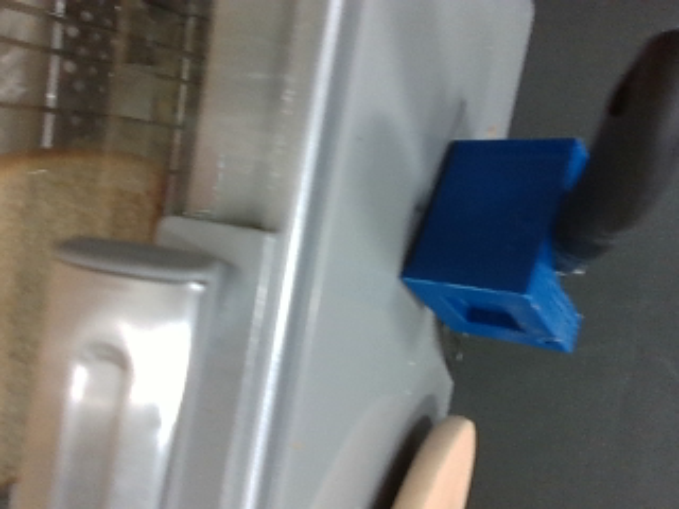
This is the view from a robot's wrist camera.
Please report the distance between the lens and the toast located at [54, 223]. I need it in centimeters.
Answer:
19.8 centimeters
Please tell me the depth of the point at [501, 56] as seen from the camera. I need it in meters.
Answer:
0.245 meters
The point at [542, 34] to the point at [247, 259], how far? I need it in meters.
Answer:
0.359 meters
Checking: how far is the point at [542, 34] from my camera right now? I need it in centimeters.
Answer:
42.7 centimeters
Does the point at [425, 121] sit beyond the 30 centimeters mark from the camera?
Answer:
No
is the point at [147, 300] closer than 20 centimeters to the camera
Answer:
Yes
